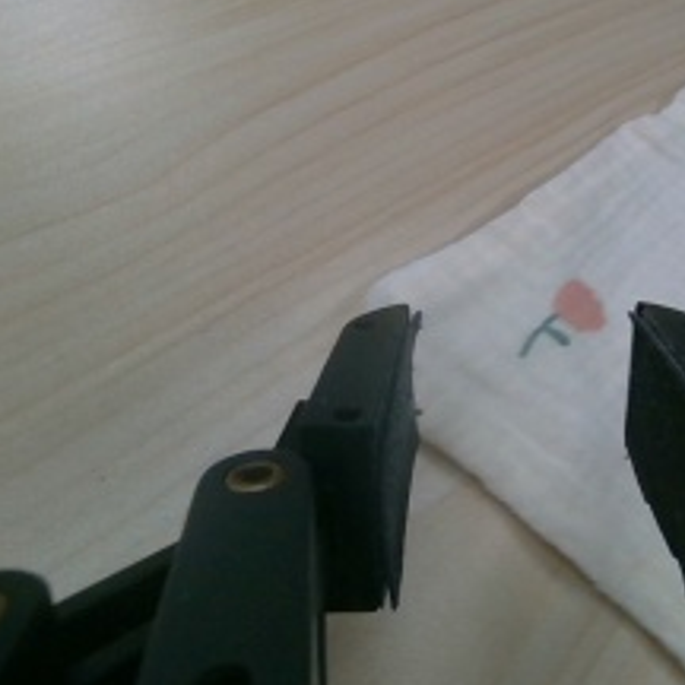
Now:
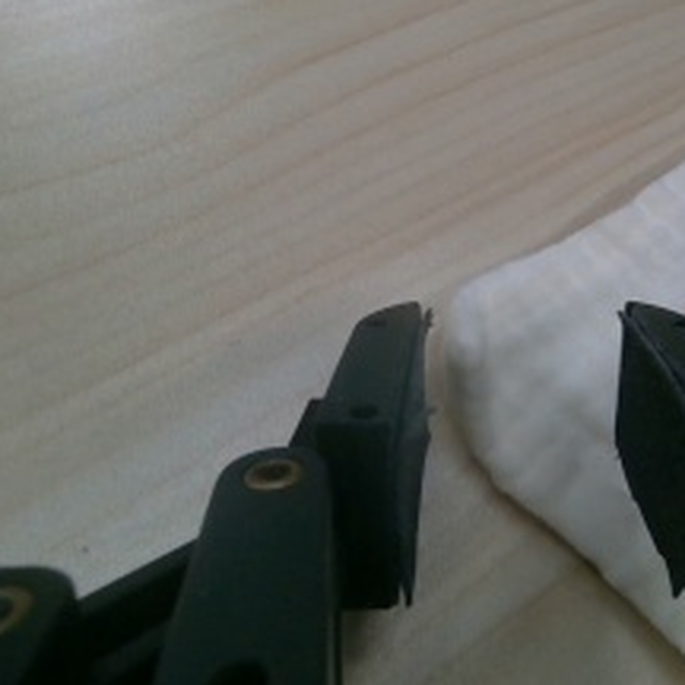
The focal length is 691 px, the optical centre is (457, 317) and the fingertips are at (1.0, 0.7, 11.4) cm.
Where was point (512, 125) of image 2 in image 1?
[424, 150]
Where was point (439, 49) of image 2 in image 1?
[365, 92]
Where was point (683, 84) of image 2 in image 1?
[572, 104]
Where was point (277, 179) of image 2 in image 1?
[233, 207]
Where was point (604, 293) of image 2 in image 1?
[491, 279]
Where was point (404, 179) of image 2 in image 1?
[334, 199]
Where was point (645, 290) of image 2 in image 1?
[524, 275]
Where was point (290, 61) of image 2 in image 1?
[242, 113]
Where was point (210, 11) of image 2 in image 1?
[177, 77]
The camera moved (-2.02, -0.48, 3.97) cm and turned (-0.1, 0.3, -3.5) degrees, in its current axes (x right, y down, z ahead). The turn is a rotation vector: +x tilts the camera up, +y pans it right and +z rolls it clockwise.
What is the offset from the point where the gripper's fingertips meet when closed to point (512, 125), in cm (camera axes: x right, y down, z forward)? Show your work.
In image 1: (424, 150)
Lens distortion: small
Corrected for the turn = (424, 150) rotated by (0.1, -0.3, 3.5) degrees = (431, 147)
Disparity in x = 431 - 512 = -81 px
Pixels from centre = 431 - 457 = -26 px
Depth = (focal length * move right - pixels from centre * move ahead) / disparity = (691 * (-2.02) - (-26) * 3.97) / (-81) = (-1395.82 - (-103.22)) / (-81) = -1292.6 / (-81) = 16.0 cm
Right of the camera = (x - centre x) * depth / focal length = (512 - 457) * 16.0 / 691 = 1.3 cm
Down from the camera = (y - centre y) * depth / focal length = (125 - 317) * 16.0 / 691 = -4.4 cm
From the fingertips = (right, down, depth) - fingertips = (1.3, -4.4, 16.0) - (1.0, 0.7, 11.4) = (0.3, -5.1, 4.6) cm
Would closing now pinch that exact spot? no
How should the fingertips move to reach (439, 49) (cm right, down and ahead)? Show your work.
In image 1: (365, 92)
Lens distortion: small
Corrected for the turn = (365, 92) rotated by (0.1, -0.3, 3.5) degrees = (375, 85)
Disparity in x = 375 - 439 = -64 px
Pixels from centre = 375 - 457 = -82 px
Depth = (focal length * move right - pixels from centre * move ahead) / disparity = (691 * (-2.02) - (-82) * 3.97) / (-64) = (-1395.82 - (-325.54)) / (-64) = -1070.28 / (-64) = 16.7 cm
Right of the camera = (x - centre x) * depth / focal length = (439 - 457) * 16.7 / 691 = -0.4 cm
Down from the camera = (y - centre y) * depth / focal length = (49 - 317) * 16.7 / 691 = -6.5 cm
From the fingertips = (right, down, depth) - fingertips = (-0.4, -6.5, 16.7) - (1.0, 0.7, 11.4) = (-1.4, -7.2, 5.3) cm
Would closing now pinch that exact spot? no
